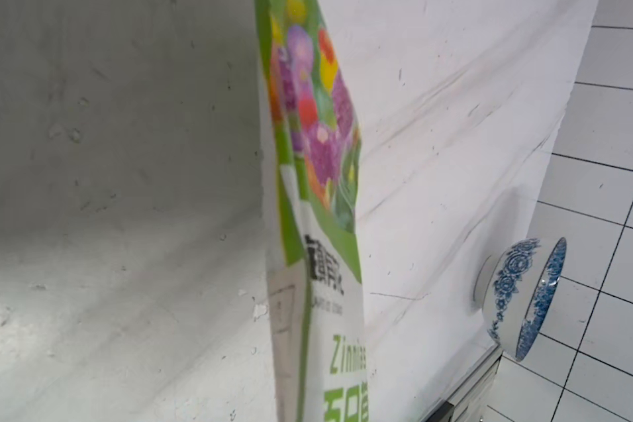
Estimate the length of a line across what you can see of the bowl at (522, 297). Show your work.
Physical size ≈ 10.5 cm
Edges: (494, 341), (535, 237)
Size in the image = √((535 - 494)² + (341 - 237)²) = 112 px
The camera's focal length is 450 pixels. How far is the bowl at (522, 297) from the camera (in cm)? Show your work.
Distance = focal length × physical size / size in the image = 450 × 10.5 / 112 = 42.2 cm
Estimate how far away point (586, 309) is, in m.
0.598
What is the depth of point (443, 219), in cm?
33.9
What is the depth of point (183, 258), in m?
0.151
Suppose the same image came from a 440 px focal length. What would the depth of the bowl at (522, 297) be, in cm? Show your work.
Distance = focal length × physical size / size in the image = 440 × 10.5 / 112 = 41.2 cm
